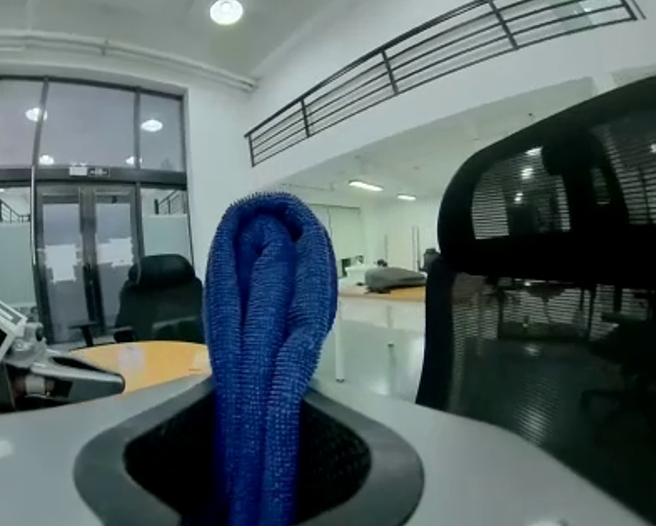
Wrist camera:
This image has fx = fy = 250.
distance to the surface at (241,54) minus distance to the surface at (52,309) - 1.57 m
